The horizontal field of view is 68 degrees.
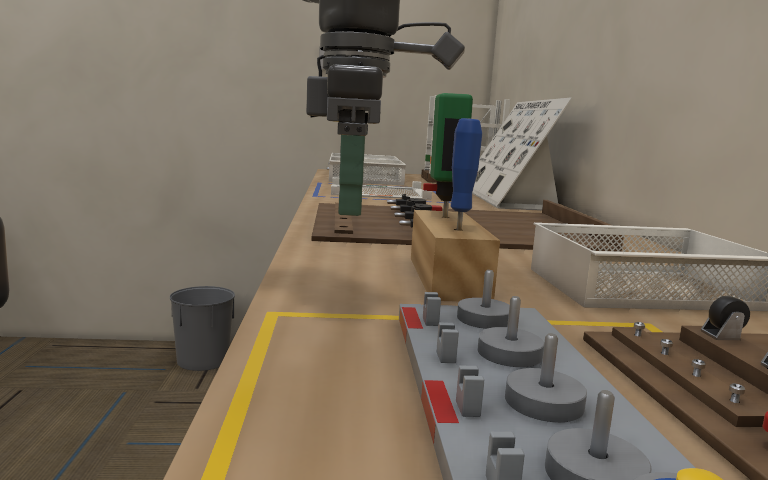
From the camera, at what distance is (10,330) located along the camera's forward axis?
2381mm

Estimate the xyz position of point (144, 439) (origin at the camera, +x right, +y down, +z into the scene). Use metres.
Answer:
(-0.713, 0.594, 1.706)

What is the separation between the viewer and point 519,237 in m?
0.966

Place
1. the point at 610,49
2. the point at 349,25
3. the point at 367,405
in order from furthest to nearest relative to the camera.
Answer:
the point at 610,49, the point at 349,25, the point at 367,405

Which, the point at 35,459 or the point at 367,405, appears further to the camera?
the point at 35,459

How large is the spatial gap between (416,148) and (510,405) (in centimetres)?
203.7

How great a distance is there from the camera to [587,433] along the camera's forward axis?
1.021ft

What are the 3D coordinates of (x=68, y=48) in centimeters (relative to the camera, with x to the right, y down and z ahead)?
(-119.6, -72.6, 217.2)

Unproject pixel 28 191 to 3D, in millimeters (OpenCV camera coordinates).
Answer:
(-1409, -192, 2271)

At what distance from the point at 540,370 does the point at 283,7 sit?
83.17 inches

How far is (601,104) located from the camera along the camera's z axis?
1314 mm

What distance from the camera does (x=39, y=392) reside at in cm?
194.5

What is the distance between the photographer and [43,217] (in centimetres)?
229.6

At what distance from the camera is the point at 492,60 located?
7.515ft

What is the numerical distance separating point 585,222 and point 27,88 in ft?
7.046

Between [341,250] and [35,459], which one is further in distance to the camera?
[35,459]

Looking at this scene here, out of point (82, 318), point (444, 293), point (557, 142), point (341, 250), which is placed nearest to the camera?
point (444, 293)

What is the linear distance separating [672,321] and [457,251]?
0.236 meters

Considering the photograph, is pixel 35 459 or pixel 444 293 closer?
pixel 444 293

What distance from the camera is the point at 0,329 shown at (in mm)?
2378

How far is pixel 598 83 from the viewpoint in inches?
52.53

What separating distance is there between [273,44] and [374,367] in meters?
2.014

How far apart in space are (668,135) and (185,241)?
1883 millimetres
